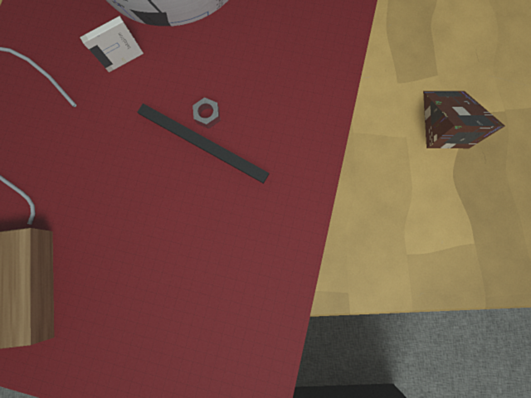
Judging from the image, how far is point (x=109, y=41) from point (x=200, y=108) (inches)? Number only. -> 4.3
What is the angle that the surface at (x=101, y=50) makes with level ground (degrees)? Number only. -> 90
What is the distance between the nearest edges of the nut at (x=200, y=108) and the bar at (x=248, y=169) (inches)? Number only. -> 0.4
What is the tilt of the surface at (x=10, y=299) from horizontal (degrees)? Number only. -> 0
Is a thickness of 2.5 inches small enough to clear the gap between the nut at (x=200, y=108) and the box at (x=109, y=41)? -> Yep
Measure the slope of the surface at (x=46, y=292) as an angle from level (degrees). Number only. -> 90
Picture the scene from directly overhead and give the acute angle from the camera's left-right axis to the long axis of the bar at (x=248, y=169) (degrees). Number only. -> 30
